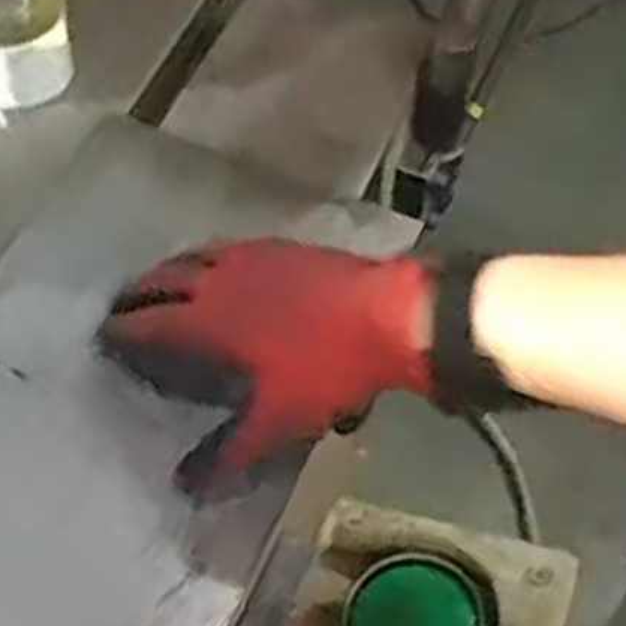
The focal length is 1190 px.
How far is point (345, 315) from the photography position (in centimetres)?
48.4

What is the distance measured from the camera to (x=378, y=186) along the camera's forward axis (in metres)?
0.727

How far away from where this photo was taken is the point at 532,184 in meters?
2.374

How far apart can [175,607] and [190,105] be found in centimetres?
31.4

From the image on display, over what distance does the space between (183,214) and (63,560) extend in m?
0.213

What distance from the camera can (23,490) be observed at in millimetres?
551

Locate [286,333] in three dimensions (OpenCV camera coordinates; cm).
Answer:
(-1.1, 0.8, 49.5)

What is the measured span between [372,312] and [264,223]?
214 millimetres

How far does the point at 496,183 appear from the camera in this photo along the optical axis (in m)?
2.373

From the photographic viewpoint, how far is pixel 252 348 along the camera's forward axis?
1.633 ft

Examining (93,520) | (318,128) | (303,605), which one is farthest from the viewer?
(318,128)

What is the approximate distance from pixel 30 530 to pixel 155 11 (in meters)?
0.363

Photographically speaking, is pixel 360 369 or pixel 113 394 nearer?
pixel 360 369

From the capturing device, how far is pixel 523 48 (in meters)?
2.299

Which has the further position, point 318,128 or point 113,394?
point 318,128

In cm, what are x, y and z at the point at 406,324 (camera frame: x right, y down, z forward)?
(3.7, 0.4, 46.8)

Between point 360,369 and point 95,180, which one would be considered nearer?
point 360,369

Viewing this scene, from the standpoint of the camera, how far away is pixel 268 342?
19.51 inches

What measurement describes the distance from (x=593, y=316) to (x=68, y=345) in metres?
0.280

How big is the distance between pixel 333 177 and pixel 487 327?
267 mm

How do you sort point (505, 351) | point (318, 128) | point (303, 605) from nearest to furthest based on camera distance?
point (505, 351), point (303, 605), point (318, 128)

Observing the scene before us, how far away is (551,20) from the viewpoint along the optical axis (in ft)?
7.310

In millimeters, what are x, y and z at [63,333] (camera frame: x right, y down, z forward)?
(-125, 10, 609)
